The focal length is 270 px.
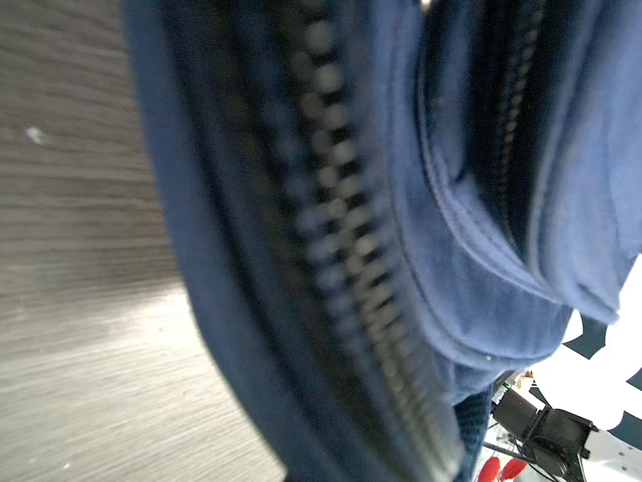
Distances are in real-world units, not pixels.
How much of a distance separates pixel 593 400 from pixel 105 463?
3.014ft

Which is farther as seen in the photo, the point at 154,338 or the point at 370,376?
the point at 154,338

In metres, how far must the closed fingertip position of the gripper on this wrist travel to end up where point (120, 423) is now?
0.088

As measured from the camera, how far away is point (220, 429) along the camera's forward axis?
142 millimetres

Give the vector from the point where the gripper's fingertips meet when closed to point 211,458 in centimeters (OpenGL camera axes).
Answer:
(-6.3, -5.4, -5.0)

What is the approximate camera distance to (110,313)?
0.097 metres

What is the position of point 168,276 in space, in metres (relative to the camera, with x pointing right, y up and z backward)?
(-0.053, -0.011, -0.102)

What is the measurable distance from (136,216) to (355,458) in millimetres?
88

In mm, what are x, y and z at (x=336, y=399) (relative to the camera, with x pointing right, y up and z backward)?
(4, -34, -63)

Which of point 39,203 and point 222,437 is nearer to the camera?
point 39,203

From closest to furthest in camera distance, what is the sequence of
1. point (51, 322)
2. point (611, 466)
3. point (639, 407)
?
point (51, 322) < point (611, 466) < point (639, 407)

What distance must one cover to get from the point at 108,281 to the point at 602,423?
0.961 metres

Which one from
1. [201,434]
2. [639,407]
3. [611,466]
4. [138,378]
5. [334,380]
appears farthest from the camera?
[639,407]

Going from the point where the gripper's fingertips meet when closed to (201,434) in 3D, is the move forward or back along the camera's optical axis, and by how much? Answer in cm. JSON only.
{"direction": "forward", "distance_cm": 4.1}

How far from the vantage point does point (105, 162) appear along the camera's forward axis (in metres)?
0.082

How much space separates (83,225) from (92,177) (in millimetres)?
13

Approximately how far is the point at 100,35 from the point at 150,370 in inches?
4.01

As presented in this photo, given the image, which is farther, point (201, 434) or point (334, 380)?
point (201, 434)

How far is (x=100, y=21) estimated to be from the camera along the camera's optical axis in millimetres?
71

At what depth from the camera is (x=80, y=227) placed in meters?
0.084

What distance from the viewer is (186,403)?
0.412ft

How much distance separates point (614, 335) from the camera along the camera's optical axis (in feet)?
1.814

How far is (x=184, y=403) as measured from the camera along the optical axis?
0.410ft

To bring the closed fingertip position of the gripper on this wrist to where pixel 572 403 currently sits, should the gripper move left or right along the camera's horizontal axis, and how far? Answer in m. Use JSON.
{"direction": "right", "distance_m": 0.622}

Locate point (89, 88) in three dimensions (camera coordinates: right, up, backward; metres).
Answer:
(-0.059, 0.037, -0.075)

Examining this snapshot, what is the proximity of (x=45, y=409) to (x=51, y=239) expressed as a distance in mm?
54

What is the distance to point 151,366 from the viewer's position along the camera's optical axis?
11.1cm
